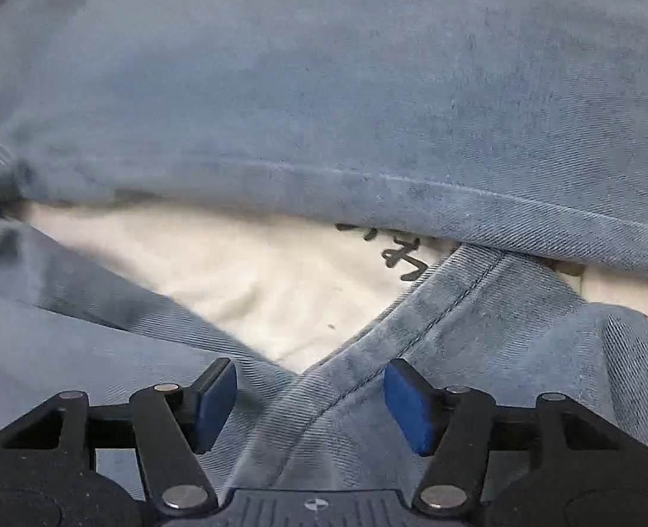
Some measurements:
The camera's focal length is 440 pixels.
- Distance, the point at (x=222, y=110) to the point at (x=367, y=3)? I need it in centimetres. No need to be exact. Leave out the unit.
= 10
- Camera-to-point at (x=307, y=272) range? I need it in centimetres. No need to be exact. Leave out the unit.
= 21
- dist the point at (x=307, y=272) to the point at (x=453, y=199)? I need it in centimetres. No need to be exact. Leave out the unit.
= 8
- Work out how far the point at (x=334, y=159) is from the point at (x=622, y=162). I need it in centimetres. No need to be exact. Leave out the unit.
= 14
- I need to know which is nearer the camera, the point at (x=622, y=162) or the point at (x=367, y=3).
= point at (x=622, y=162)
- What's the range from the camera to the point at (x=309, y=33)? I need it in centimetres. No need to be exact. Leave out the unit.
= 23
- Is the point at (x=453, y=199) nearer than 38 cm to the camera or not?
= yes
